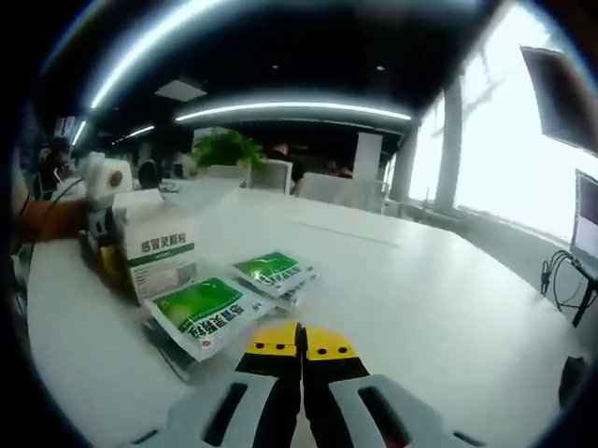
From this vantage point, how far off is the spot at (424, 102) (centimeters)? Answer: 258.0
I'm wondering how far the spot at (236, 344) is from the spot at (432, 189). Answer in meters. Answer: 3.028
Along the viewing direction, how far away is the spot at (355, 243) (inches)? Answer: 16.5
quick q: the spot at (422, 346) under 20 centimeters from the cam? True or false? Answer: True.
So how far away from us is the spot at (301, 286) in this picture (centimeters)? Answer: 19.4
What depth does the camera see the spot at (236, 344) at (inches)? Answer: 4.7
